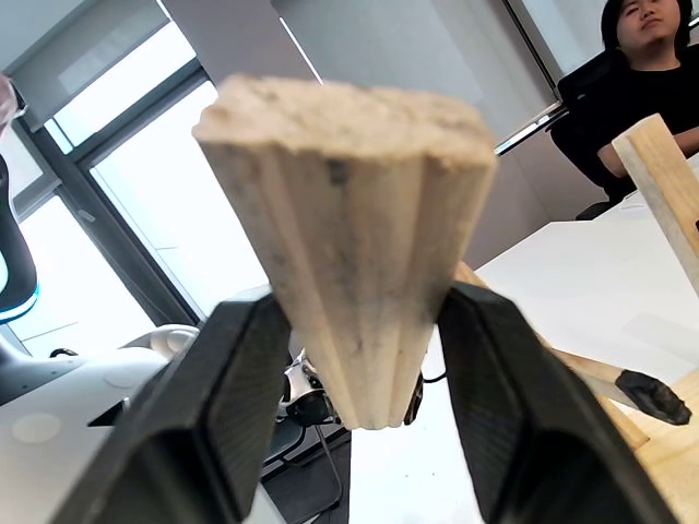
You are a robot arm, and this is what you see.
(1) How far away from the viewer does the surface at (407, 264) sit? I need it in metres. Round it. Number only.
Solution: 0.07
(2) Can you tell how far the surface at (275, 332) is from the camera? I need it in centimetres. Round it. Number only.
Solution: 8
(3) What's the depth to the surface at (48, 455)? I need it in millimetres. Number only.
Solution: 169
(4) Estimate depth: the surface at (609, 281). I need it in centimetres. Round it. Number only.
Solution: 53
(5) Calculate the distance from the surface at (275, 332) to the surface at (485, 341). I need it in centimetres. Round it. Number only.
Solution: 5
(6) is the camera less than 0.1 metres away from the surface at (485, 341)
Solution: Yep.
